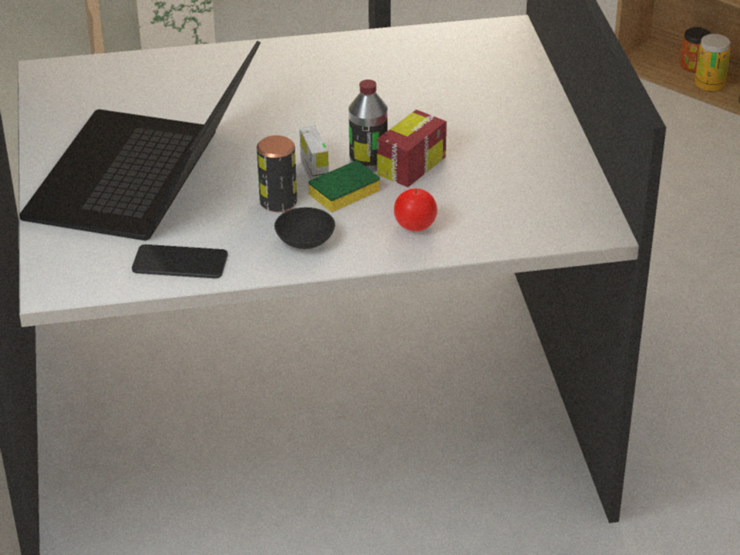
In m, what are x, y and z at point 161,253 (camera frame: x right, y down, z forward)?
(-0.350, -0.041, 2.859)

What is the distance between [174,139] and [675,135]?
167.2cm

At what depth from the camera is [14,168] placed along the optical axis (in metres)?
4.244

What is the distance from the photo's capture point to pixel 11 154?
4292 mm

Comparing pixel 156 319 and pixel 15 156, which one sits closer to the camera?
pixel 156 319

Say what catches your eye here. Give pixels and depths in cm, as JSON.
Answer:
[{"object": "box", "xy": [412, 148], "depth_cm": 297.6}, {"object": "laptop", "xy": [125, 170], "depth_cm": 304.3}]

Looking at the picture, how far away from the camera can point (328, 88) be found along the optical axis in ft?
10.760

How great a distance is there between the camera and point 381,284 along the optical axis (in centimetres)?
283.7

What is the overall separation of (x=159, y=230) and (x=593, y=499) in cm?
103.7

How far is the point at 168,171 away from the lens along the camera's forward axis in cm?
304.0

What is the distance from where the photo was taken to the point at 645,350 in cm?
368.3

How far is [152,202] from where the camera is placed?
296.8cm

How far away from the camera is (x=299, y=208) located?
291.7 cm

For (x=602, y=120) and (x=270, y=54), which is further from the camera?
(x=270, y=54)

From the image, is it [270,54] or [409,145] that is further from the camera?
[270,54]

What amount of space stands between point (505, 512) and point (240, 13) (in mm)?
2055

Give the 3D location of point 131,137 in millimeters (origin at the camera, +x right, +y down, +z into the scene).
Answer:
(-438, -257, 3126)

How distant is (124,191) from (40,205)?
0.483 feet
